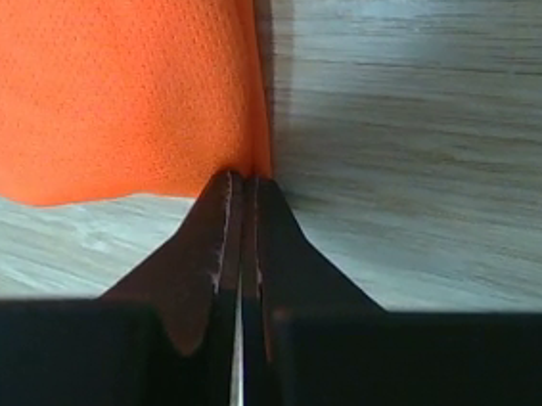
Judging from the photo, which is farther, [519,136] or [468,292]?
[468,292]

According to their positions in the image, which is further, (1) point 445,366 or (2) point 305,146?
(2) point 305,146

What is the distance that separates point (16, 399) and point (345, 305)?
0.181 ft

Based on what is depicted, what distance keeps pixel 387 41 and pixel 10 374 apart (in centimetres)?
9.6

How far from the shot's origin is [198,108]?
13.8cm

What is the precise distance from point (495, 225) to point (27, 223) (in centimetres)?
14.0

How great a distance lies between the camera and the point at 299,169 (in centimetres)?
14.4

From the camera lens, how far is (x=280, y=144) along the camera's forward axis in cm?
14.4

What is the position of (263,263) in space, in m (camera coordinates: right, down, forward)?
(-0.001, 0.007, 0.098)

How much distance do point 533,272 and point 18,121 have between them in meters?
0.111

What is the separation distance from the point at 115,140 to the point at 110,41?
0.072 ft

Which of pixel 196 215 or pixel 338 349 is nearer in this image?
pixel 338 349

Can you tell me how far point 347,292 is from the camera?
0.294 feet

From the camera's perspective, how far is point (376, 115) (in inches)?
5.02

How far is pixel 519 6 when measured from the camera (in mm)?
103

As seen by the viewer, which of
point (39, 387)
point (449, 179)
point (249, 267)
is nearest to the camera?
point (39, 387)

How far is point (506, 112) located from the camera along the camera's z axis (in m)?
0.113

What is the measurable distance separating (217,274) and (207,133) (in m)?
0.052

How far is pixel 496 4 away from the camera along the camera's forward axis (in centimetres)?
10.5

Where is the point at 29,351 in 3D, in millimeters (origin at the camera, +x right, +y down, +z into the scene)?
(-11, 6, 34)

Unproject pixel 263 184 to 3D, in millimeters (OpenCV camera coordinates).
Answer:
(-1, -4, 135)

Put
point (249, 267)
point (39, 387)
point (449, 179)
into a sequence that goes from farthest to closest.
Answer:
point (449, 179) > point (249, 267) > point (39, 387)

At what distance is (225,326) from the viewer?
0.260 feet
